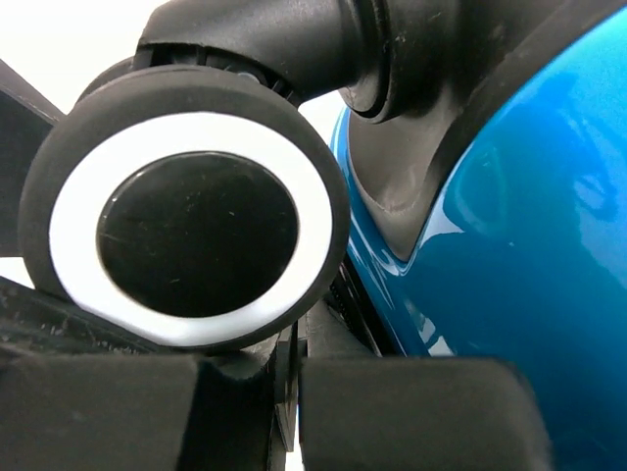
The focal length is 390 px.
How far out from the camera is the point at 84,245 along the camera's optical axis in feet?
0.203

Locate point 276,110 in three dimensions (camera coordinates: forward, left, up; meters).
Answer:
(0.061, 0.006, 0.020)

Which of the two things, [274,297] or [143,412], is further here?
[274,297]

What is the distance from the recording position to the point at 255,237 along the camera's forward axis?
6.8 centimetres

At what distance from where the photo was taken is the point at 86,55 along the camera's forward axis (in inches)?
15.76

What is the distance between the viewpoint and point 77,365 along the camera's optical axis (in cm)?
3.3

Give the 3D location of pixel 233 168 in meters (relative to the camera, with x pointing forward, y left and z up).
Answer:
(0.062, 0.013, 0.011)

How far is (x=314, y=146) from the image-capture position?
6.5 cm

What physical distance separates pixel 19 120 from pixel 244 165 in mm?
63

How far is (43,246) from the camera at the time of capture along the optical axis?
0.060 metres

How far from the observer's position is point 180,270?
0.067 m

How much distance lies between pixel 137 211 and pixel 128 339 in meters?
0.023

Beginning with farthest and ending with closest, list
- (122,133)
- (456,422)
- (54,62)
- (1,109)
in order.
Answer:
1. (54,62)
2. (1,109)
3. (122,133)
4. (456,422)

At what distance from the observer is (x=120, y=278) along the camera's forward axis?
0.066 metres

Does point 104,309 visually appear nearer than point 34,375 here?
No

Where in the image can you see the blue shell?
[529,226]

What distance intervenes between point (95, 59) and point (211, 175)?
0.433m
